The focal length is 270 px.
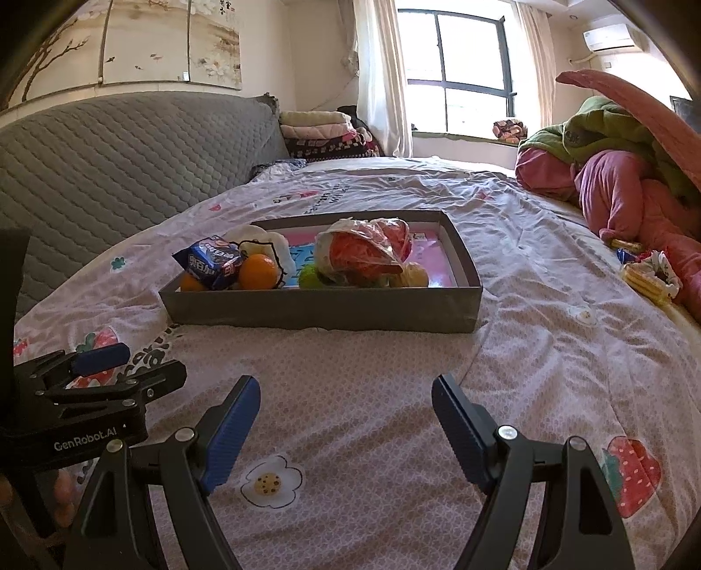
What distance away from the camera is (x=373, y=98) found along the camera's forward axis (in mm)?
2015

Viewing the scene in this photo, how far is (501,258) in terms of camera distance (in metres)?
0.281

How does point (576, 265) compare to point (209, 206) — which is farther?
point (209, 206)

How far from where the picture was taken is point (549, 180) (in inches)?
23.84

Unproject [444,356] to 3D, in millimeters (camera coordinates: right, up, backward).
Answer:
(63, -32, -166)

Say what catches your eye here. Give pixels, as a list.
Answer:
- window (460, 66)

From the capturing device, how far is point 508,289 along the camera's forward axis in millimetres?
224

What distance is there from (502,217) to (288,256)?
39.0 cm

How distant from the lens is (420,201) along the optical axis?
0.528m

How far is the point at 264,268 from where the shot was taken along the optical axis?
23.8 cm

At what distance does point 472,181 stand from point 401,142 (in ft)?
6.398

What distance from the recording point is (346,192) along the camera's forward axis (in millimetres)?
611

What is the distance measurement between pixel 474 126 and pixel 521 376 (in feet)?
11.981

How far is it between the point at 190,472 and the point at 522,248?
1.344 ft

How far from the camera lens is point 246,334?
20.8cm

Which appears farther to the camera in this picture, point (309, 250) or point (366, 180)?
point (366, 180)

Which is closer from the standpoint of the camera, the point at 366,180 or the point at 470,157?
the point at 366,180

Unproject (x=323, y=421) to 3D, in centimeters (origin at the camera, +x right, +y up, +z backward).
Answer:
(-1.3, -6.0, -13.3)
